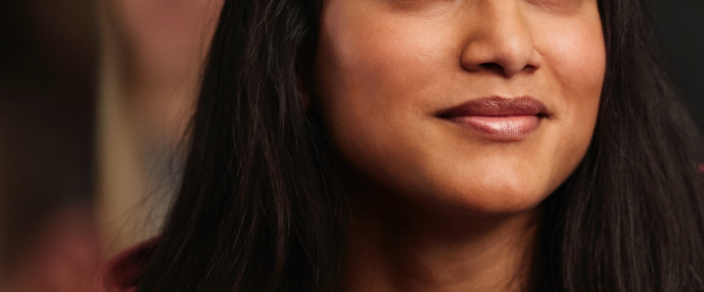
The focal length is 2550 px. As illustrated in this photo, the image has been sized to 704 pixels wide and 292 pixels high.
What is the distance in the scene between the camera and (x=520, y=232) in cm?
290

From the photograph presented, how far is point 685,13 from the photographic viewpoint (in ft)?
19.4

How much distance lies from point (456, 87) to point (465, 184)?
10 centimetres

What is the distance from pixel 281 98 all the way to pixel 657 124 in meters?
0.48

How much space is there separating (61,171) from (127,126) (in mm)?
192

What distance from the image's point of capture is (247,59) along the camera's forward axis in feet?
9.28

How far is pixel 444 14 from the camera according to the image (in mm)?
2634

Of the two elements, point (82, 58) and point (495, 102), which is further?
point (82, 58)

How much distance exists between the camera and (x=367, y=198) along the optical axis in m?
2.90

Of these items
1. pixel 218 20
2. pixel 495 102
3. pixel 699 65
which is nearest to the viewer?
pixel 495 102

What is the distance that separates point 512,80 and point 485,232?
0.30m

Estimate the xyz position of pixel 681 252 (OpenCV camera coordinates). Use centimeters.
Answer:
(37, 12, 288)

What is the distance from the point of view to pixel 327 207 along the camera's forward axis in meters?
2.85

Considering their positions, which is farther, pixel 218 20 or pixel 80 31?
pixel 80 31

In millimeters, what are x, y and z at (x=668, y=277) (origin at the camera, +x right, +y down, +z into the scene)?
(353, 147, 2835)

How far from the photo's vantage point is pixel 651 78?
3.05 metres

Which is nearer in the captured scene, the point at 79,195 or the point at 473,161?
the point at 473,161

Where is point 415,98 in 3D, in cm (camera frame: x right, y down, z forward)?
(6, -5, 259)

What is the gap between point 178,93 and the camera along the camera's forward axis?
6.11 metres

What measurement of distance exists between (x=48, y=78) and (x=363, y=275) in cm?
321

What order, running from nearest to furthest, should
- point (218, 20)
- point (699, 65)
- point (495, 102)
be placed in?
point (495, 102), point (218, 20), point (699, 65)

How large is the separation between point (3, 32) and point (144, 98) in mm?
367

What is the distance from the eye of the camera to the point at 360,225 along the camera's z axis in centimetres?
292
